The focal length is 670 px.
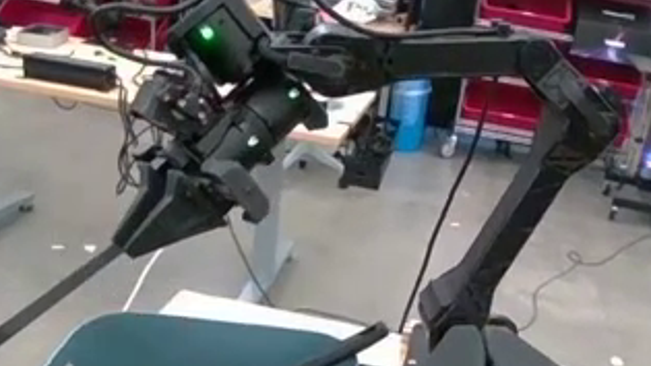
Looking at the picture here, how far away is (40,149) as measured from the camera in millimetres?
3862

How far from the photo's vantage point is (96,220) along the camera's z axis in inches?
124.31

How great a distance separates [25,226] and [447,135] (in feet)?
8.784

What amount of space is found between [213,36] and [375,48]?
0.445 feet

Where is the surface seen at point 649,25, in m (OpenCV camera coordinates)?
(1.930, -0.941, 3.841)

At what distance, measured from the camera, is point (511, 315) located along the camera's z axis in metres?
2.679

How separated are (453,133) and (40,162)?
2.510 m

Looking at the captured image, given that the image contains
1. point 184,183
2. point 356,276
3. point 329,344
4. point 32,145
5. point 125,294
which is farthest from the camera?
point 32,145

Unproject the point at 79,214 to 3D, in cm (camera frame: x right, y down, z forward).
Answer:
(-109.6, 15.0, 320.8)

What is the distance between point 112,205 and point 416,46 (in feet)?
9.568

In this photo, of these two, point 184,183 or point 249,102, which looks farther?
point 249,102

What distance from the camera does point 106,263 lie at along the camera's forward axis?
9.212ft

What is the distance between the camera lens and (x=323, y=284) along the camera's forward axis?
279.0 cm

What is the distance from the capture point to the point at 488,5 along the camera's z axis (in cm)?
435.2

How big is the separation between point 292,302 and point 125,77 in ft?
3.294

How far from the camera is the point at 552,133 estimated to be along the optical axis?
24.98 inches

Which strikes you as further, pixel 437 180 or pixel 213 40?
pixel 437 180

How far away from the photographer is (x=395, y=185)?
12.996 feet

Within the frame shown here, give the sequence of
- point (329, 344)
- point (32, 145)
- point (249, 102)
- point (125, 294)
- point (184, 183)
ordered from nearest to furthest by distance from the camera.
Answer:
point (184, 183)
point (249, 102)
point (329, 344)
point (125, 294)
point (32, 145)

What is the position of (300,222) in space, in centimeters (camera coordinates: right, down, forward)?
(-11.0, 19.6, 331.9)

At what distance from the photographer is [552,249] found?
10.862 ft

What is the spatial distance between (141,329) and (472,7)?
427.0 centimetres

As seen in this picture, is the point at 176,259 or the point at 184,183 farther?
the point at 176,259
